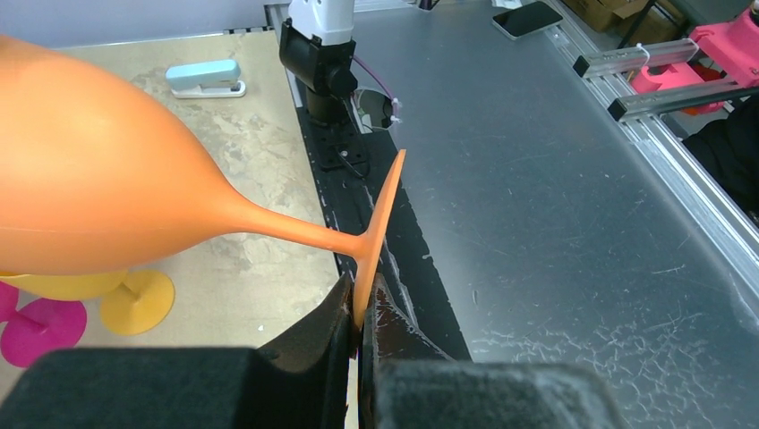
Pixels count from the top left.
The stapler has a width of 0.051 m.
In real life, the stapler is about 0.100 m long.
